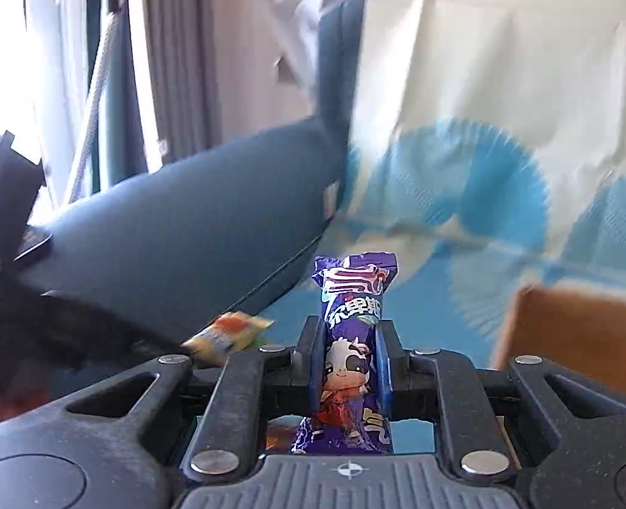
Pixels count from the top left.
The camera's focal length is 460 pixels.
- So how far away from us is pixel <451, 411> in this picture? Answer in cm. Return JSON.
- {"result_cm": 7.2}
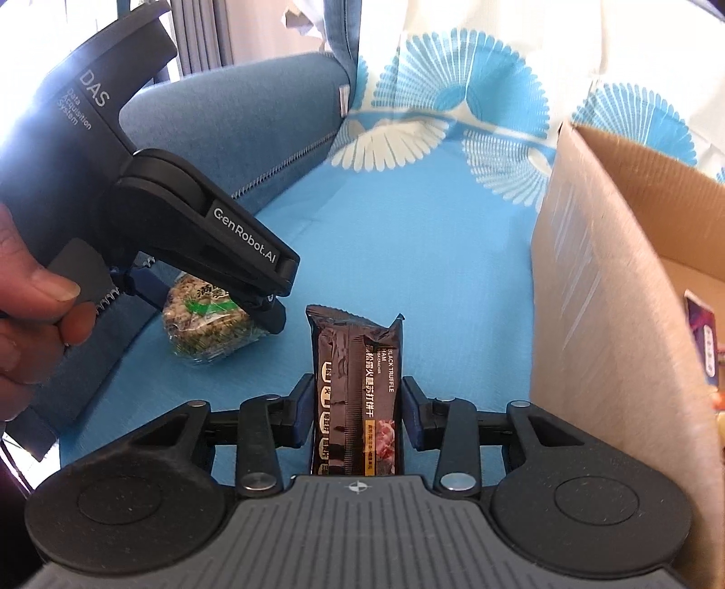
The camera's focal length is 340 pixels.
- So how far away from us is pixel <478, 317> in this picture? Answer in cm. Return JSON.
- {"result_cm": 23.8}
